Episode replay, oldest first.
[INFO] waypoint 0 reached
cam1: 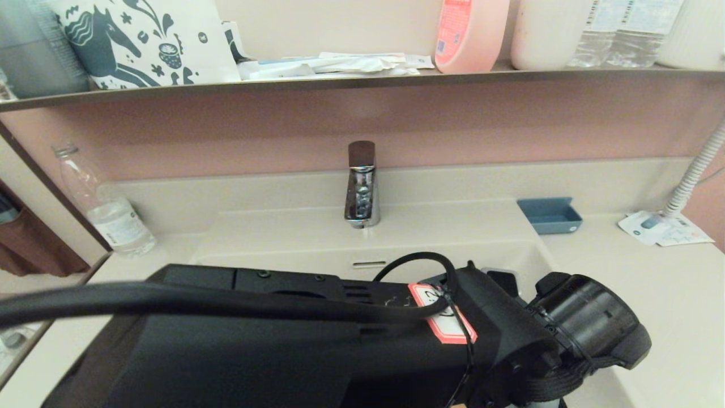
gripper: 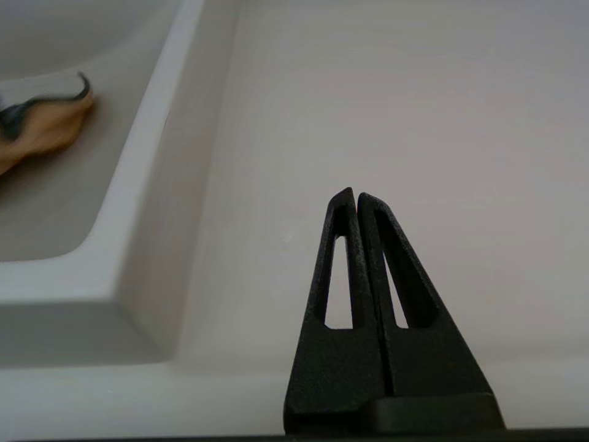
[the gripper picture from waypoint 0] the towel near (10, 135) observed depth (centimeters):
27.1
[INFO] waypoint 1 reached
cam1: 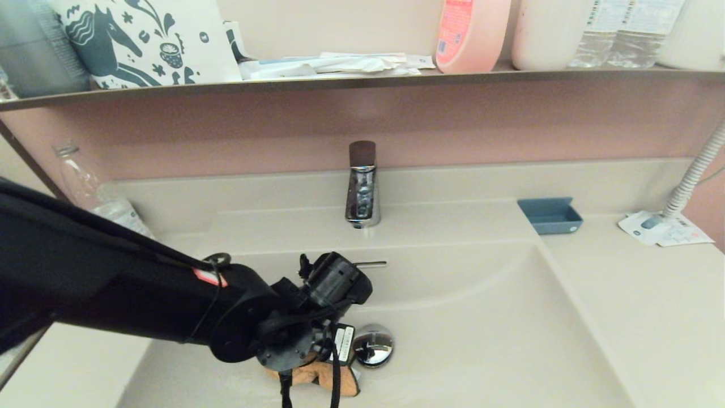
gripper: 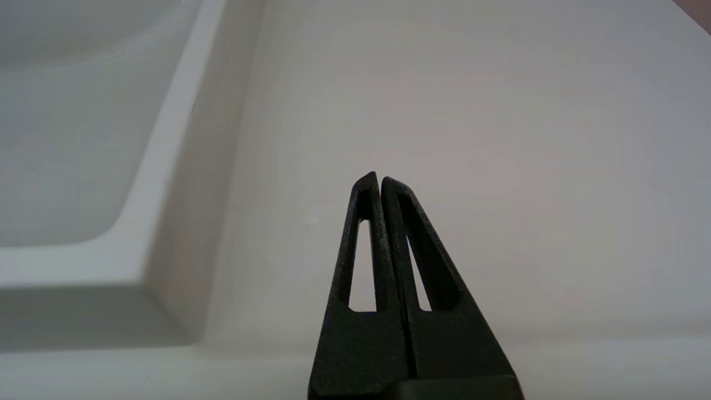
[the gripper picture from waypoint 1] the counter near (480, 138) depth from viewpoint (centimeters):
27.5
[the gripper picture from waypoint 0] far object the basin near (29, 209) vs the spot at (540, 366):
basin near (29, 209)
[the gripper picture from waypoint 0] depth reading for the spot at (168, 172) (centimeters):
20.0
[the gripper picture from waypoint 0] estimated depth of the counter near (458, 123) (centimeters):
28.1
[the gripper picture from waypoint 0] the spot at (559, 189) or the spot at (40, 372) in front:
spot at (40, 372)
